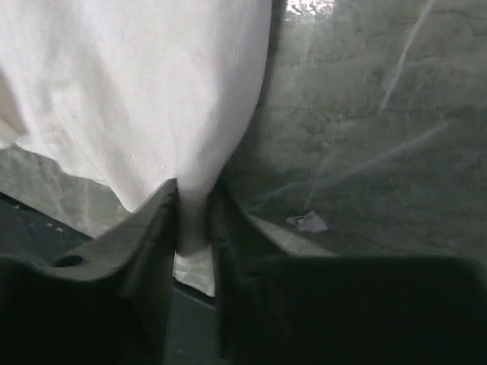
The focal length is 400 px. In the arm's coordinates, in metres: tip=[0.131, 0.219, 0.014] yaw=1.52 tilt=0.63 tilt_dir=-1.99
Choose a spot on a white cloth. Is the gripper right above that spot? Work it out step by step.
White cloth: at (92, 33)
Going straight down, the gripper lands at: (203, 179)
Error right in the picture ≈ -0.041 m
Error up in the picture ≈ 0.053 m
Picture right, in the arm's axes = (cos(yaw), sin(yaw)) = (cos(1.52), sin(1.52)) = (0.051, 0.999)
Picture up, in the arm's axes = (-sin(yaw), cos(yaw)) = (-0.999, 0.051)
Move = error right · picture right + error up · picture up = -0.041 · (0.051, 0.999) + 0.053 · (-0.999, 0.051) = (-0.055, -0.038) m
Goal = tip + move = (0.131, 0.219) + (-0.055, -0.038) = (0.076, 0.181) m
Length of the move = √((-0.055)² + (-0.038)²) = 0.067 m
Lined up (within 0.02 m)? 0.067 ≥ 0.02, so no
